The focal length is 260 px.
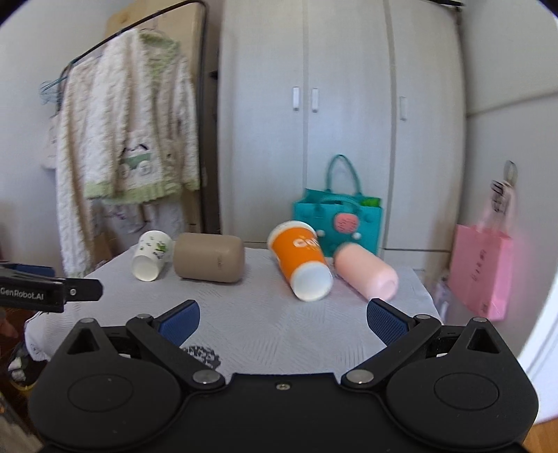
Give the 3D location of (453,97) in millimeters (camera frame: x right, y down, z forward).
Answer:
(733, -621, 795)

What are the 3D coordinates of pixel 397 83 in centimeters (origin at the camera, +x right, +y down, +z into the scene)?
(46.2, -63.7, 81.8)

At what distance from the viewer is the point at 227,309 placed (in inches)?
13.44

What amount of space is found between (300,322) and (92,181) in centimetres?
70.6

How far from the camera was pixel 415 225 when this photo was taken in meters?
1.004

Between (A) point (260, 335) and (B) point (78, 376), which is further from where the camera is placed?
(A) point (260, 335)

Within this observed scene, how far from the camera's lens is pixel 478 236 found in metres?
0.700

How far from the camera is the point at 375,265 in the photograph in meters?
0.363

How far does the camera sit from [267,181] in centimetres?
101.4

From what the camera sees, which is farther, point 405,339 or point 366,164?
point 366,164

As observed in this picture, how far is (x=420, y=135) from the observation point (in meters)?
0.877

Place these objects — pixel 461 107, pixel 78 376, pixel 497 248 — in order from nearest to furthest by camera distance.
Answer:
1. pixel 78 376
2. pixel 497 248
3. pixel 461 107

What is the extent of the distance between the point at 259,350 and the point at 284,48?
1.050 meters

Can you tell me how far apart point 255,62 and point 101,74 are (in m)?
0.594

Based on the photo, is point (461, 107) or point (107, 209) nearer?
point (461, 107)

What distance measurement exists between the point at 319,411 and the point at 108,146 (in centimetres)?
81.4

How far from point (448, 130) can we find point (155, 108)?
114.4cm

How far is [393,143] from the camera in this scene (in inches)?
35.63

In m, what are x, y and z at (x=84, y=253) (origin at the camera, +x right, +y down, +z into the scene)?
(-0.770, 0.043, 0.803)

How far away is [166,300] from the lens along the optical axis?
352 mm

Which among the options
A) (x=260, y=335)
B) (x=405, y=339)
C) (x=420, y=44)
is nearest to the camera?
(x=405, y=339)

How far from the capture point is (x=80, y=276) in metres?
0.795

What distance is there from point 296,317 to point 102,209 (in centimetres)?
152.0
